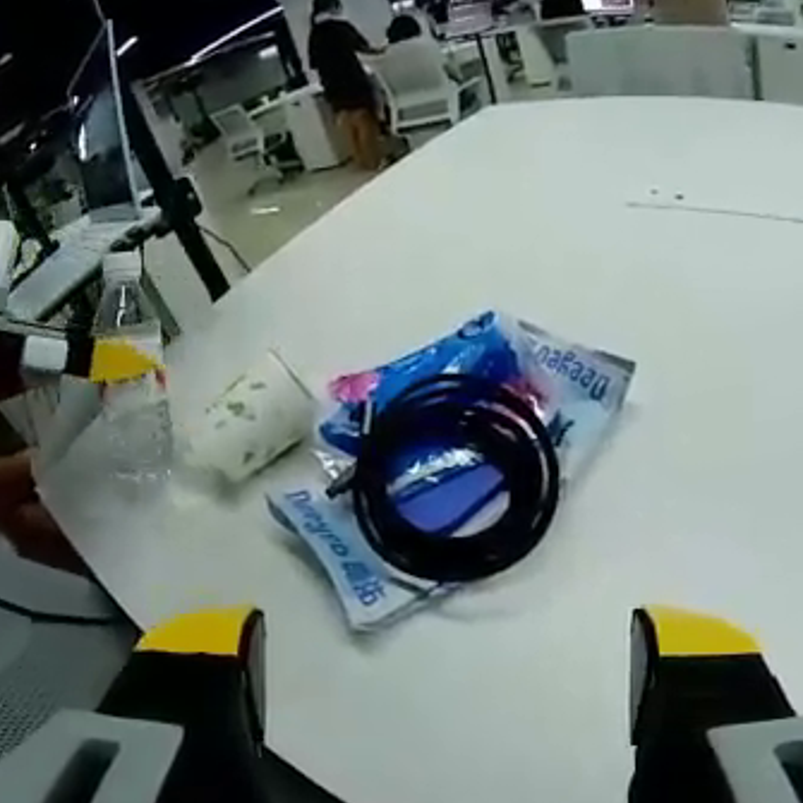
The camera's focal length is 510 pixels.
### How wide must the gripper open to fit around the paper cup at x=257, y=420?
5.7 centimeters

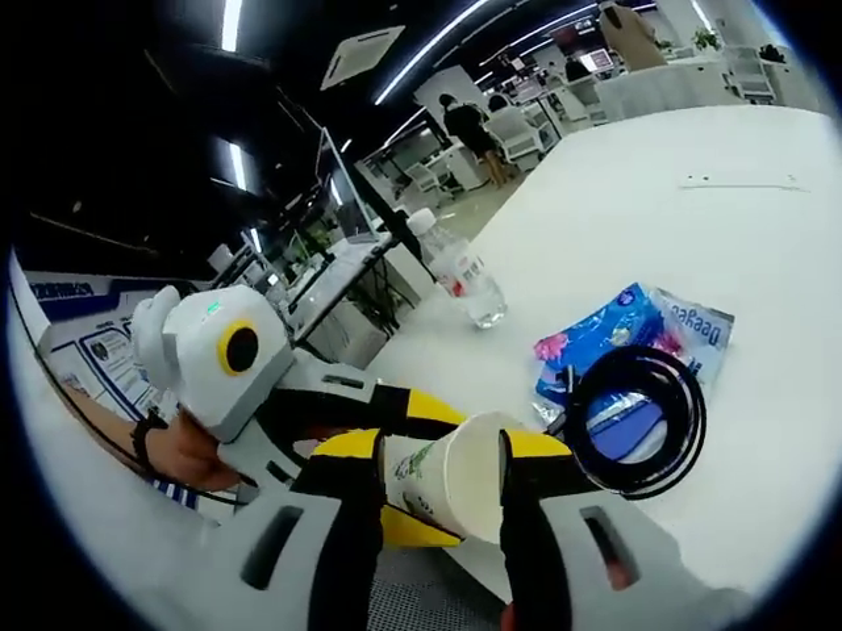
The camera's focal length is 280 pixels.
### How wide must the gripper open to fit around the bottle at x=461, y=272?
5.2 centimeters

